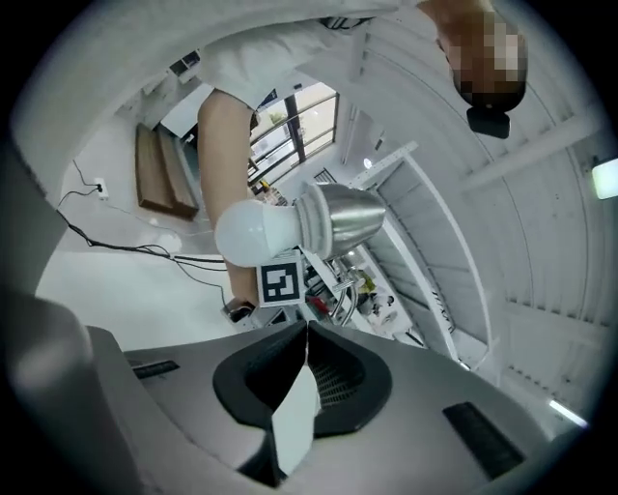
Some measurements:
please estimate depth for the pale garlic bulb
No pale garlic bulb in view.
For this image, is the surface at x=319, y=113 less than 7 m away from the camera? Answer yes or no.
Yes.
